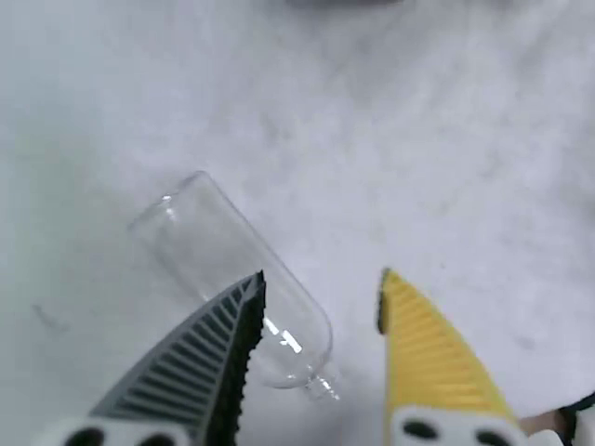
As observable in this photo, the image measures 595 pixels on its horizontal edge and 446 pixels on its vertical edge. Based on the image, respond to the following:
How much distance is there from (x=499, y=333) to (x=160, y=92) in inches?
7.21

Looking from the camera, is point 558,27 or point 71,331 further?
point 71,331

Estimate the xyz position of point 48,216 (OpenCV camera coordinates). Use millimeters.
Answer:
(-128, -4, 215)

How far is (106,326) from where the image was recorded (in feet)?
0.733

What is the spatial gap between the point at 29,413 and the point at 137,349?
0.295 ft

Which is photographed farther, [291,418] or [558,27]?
[291,418]

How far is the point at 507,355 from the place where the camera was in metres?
0.185

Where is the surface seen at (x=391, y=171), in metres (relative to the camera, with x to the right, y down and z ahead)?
(0.039, -0.022, 0.177)

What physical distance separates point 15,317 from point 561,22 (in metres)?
0.295

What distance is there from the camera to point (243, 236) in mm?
197

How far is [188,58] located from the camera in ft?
0.597

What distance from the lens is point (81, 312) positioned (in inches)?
8.83

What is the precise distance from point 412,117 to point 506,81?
3.7cm

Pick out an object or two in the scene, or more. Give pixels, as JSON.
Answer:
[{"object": "clear cylindrical bottle", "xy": [212, 243]}]

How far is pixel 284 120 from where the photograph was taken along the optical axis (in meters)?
0.180

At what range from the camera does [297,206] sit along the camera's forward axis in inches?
7.42

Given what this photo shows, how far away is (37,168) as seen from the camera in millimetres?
209
